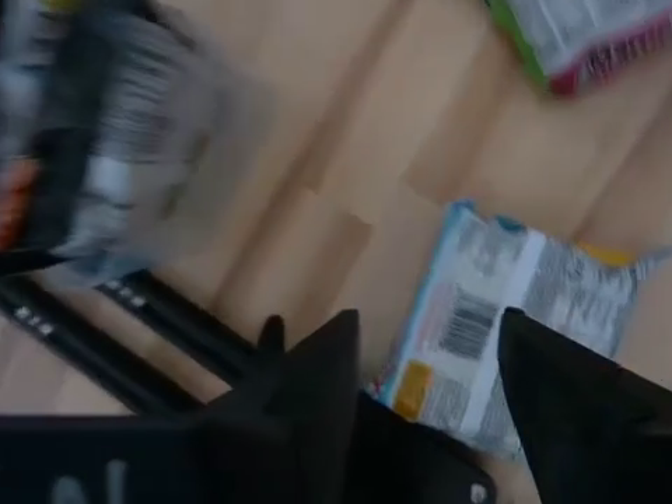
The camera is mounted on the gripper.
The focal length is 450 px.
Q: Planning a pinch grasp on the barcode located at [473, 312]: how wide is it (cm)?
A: 2.0 cm
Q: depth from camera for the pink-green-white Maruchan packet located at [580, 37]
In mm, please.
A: 196 mm
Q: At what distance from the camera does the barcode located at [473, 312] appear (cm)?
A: 21.9 cm
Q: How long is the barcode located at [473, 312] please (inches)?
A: 1.1 in
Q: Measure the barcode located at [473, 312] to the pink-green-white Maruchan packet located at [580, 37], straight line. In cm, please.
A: 13.2 cm
